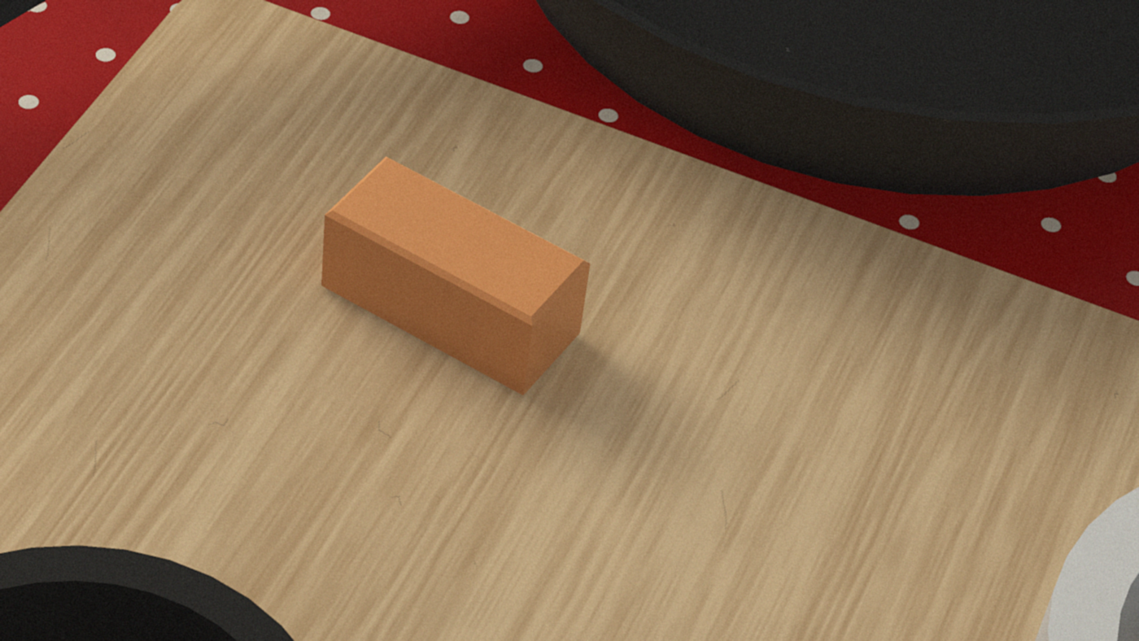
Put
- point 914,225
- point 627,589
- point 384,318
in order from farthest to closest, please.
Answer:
1. point 914,225
2. point 384,318
3. point 627,589

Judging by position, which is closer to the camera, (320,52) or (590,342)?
(590,342)

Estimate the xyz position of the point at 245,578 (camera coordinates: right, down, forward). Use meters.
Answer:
(-0.062, 0.050, 0.539)

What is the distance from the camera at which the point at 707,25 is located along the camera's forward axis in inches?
25.90

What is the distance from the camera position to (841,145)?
1.991ft

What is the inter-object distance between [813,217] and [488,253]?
0.286 ft

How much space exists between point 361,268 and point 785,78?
0.097 meters

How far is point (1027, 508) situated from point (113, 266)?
197 mm

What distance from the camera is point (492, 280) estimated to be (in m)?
0.567

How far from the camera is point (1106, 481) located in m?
0.577

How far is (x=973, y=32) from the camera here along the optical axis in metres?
0.666

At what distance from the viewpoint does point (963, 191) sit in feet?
2.065

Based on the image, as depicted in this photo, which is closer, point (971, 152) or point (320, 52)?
point (971, 152)

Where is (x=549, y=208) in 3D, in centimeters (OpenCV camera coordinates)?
(-0.4, -2.5, 61.6)

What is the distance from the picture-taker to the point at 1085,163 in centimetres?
62.1

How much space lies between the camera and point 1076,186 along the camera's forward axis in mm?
638

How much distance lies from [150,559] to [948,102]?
249 mm
